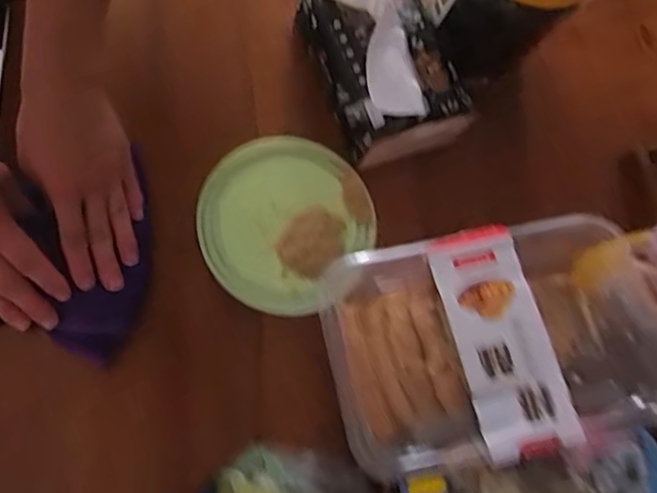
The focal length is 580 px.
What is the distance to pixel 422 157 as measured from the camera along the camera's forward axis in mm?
495

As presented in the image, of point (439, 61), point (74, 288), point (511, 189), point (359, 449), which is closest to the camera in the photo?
point (359, 449)

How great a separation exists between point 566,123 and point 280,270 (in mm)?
277

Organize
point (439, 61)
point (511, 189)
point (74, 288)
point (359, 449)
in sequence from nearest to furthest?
point (359, 449) < point (74, 288) < point (439, 61) < point (511, 189)

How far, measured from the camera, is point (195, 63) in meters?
0.488

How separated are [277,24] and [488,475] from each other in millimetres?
383

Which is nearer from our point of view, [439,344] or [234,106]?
[439,344]

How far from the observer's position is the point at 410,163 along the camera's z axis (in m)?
0.492

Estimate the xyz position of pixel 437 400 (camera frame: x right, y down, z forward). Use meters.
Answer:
(0.065, 0.095, 0.396)

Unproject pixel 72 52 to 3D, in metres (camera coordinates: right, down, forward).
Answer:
(-0.176, -0.133, 0.371)

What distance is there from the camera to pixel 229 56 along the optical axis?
495 mm

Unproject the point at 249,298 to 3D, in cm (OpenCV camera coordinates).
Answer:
(-6.2, 3.8, 44.7)

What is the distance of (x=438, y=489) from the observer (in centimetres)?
39.6

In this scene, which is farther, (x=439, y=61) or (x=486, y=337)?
(x=439, y=61)

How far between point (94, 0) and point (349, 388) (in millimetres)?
303

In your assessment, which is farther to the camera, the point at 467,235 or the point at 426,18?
the point at 426,18

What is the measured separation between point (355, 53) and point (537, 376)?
0.845 feet

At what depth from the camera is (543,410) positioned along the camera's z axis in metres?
0.388

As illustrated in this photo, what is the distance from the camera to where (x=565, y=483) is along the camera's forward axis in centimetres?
39.5

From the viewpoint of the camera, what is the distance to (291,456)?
429mm

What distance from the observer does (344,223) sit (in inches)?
18.71

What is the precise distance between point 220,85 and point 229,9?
0.262 ft

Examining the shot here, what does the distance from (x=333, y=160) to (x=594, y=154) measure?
0.713 ft
